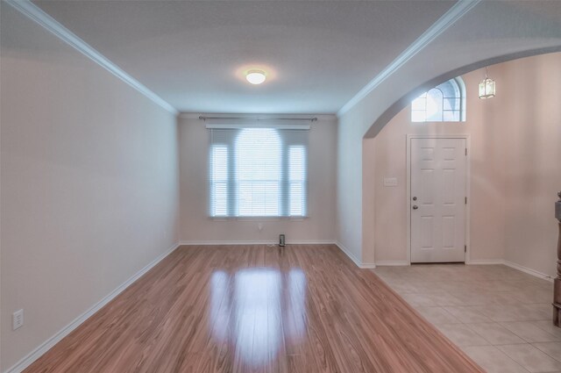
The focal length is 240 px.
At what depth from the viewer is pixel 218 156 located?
4906 millimetres

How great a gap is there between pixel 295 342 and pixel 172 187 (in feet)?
12.0

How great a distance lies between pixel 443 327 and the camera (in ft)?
7.17

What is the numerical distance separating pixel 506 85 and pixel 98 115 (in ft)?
18.6

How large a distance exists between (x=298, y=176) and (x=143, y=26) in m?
3.55

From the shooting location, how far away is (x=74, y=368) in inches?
68.2

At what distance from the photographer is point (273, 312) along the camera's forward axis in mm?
2453

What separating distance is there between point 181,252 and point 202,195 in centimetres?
118

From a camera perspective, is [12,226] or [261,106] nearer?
[12,226]

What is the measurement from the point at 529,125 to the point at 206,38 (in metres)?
4.52

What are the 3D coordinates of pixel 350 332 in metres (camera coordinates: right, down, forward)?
(0.62, 1.30, 2.13)

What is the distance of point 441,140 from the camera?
12.6 feet

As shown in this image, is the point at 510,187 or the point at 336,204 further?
the point at 336,204

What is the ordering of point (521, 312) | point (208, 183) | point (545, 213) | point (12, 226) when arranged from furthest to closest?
1. point (208, 183)
2. point (545, 213)
3. point (521, 312)
4. point (12, 226)

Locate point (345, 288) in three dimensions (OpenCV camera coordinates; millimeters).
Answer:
(827, 1287, 3006)

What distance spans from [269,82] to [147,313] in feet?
10.1

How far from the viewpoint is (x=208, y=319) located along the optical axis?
2.31 metres

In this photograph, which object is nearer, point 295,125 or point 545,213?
point 545,213

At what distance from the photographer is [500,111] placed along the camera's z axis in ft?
12.3

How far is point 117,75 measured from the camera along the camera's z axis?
285cm

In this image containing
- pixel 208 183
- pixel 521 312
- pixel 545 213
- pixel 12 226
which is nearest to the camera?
pixel 12 226

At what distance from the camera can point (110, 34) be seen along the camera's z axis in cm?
214

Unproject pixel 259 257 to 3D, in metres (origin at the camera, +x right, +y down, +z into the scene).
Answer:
(-0.36, 1.25, 4.20)
